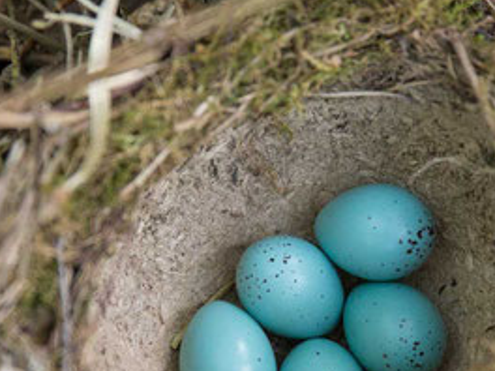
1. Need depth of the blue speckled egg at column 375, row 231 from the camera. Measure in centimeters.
29.8 centimeters
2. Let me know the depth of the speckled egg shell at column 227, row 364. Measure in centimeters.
29.1 centimeters
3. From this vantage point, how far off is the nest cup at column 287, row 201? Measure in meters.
0.317 meters
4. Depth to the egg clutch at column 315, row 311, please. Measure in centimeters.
30.5 centimeters
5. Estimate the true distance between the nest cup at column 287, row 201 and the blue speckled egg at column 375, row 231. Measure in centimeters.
2.9 centimeters
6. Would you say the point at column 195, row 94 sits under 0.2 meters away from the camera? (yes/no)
No
